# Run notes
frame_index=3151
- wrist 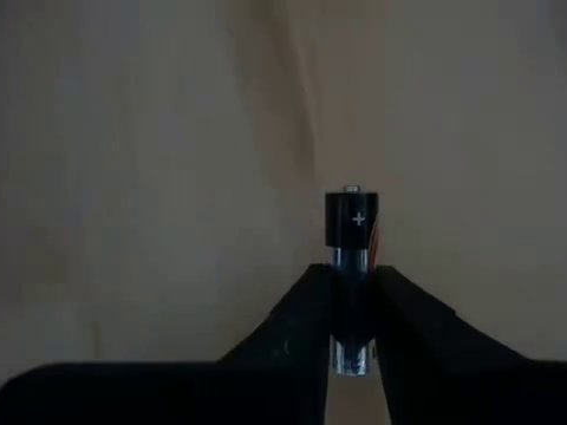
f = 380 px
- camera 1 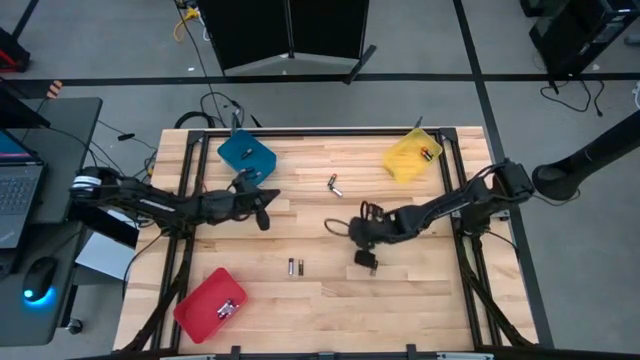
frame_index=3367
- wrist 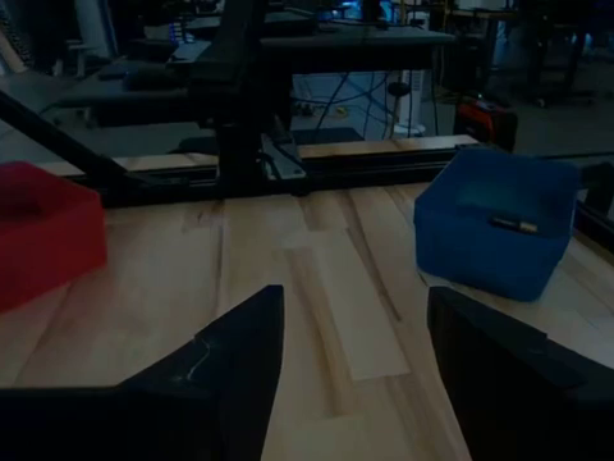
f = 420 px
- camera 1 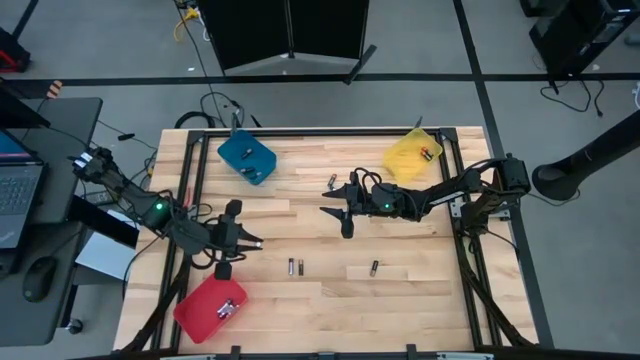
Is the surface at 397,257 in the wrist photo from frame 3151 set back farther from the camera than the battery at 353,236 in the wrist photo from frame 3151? Yes
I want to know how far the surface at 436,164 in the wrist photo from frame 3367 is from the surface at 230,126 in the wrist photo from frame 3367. Roughly 285 millimeters
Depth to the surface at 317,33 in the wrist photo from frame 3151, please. Roughly 154 millimeters
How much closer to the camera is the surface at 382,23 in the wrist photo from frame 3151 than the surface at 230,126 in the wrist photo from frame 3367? 343 millimeters
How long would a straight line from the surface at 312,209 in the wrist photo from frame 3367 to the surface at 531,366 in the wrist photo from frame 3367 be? Roughly 447 millimeters
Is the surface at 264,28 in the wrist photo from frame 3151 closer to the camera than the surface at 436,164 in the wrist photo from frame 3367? Yes
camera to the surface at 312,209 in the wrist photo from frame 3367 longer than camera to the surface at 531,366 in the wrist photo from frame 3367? Yes
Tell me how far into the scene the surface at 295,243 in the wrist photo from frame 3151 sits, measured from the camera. Roughly 138 millimeters
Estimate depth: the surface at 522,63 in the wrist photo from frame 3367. Roughly 3866 millimeters
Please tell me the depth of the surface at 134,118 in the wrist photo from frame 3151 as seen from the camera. Roughly 150 millimeters
